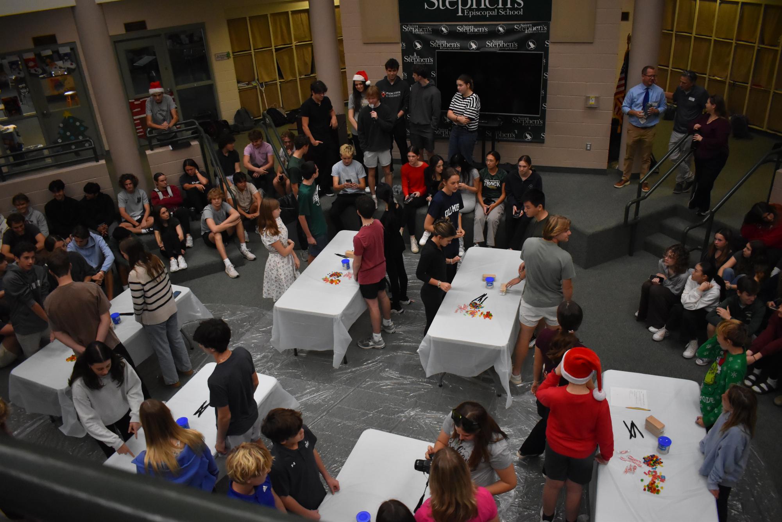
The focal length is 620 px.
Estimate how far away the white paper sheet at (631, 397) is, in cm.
435.9
